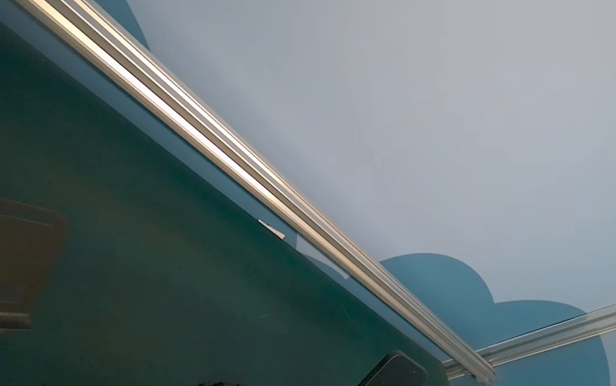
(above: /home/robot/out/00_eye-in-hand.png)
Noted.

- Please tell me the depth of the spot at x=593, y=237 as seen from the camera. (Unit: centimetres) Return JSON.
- {"result_cm": 55.5}
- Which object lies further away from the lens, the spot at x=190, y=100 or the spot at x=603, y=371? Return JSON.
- {"result": "spot at x=603, y=371"}
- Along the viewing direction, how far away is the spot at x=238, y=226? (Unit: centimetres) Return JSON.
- {"result_cm": 51.4}
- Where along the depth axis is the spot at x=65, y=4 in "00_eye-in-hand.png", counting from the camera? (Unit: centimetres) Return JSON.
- {"result_cm": 36.0}
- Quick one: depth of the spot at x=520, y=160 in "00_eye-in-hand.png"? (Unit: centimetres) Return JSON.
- {"result_cm": 47.7}
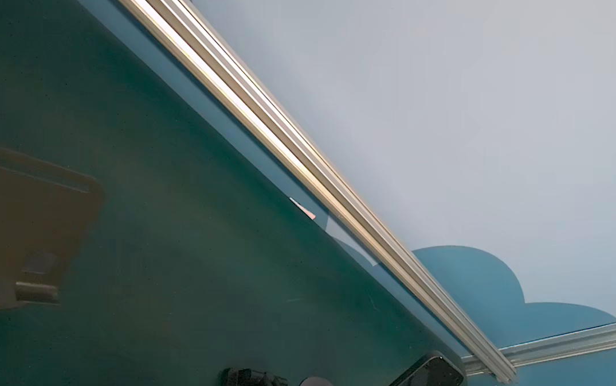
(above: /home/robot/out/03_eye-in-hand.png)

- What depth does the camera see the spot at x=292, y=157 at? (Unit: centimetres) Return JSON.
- {"result_cm": 43.6}
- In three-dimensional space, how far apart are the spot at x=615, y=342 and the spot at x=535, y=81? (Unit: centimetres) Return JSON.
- {"result_cm": 56.7}
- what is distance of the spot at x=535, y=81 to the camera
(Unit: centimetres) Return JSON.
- {"result_cm": 39.0}
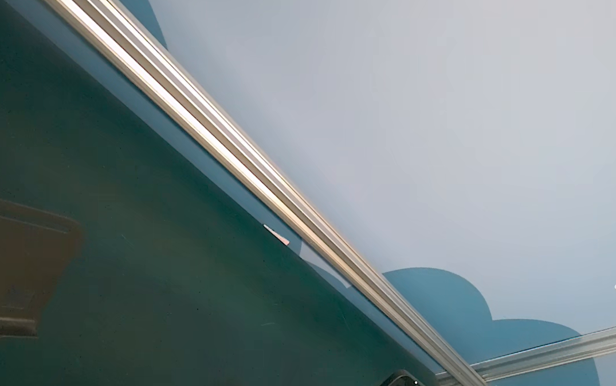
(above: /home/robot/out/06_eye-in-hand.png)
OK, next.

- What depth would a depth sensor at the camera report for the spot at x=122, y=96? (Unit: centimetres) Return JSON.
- {"result_cm": 44.6}
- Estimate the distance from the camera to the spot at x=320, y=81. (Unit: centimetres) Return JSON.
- {"result_cm": 42.1}
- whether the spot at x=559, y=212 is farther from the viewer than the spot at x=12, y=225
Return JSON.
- {"result": true}
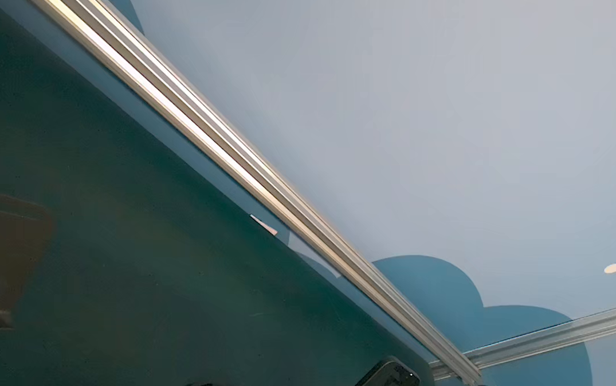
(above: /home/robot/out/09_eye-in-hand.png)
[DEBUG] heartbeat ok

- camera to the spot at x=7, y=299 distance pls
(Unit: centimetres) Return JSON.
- {"result_cm": 24.3}
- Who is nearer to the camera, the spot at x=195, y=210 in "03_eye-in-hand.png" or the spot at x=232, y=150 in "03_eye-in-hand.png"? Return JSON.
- {"result": "spot at x=195, y=210 in \"03_eye-in-hand.png\""}
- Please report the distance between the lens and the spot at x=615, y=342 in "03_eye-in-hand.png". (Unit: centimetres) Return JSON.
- {"result_cm": 64.0}
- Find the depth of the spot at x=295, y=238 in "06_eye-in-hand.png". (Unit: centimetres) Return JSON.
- {"result_cm": 56.9}
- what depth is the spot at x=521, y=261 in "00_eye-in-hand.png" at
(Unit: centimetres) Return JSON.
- {"result_cm": 59.5}
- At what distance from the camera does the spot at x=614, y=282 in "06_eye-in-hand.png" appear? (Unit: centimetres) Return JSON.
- {"result_cm": 57.7}
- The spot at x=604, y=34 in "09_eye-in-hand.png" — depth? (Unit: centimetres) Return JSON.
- {"result_cm": 37.4}
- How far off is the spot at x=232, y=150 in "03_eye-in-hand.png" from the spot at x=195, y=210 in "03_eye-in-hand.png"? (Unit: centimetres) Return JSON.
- {"result_cm": 9.9}
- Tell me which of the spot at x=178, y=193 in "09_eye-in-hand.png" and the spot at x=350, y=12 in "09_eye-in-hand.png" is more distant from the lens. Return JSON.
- {"result": "spot at x=178, y=193 in \"09_eye-in-hand.png\""}
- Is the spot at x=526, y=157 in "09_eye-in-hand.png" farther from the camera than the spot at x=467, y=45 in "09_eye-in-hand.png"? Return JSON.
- {"result": true}
